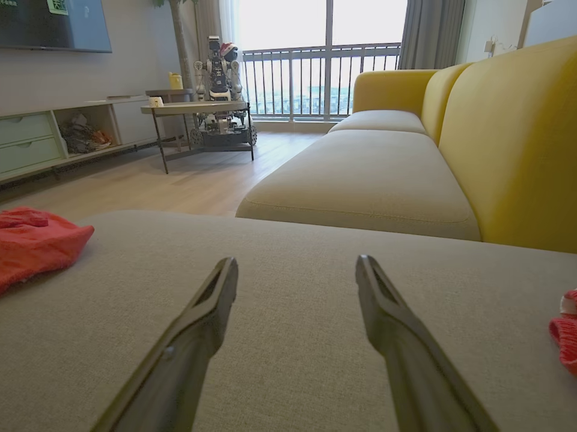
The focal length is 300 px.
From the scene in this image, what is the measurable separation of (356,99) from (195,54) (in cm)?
219.0

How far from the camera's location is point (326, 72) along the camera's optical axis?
3.83 meters

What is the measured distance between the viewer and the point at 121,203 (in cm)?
172.9

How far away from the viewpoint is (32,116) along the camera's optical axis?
1886 mm

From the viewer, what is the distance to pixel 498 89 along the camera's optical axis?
0.72m

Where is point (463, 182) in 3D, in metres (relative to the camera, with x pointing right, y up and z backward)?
(0.497, 0.094, -0.842)

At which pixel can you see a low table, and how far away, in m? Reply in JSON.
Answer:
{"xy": [199, 107], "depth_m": 2.110}

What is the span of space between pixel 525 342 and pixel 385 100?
2761mm

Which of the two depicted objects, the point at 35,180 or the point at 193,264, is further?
the point at 35,180

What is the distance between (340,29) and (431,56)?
1.13 m

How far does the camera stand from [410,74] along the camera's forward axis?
99.77 inches

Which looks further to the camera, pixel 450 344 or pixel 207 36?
pixel 207 36

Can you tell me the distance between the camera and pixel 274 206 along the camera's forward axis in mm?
715

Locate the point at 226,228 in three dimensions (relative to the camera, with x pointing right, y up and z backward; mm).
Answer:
(-101, -21, -487)

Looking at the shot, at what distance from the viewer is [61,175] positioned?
92.39 inches

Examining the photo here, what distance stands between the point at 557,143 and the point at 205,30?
14.122ft

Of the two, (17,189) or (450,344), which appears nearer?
(450,344)

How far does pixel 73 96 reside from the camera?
2.48 meters
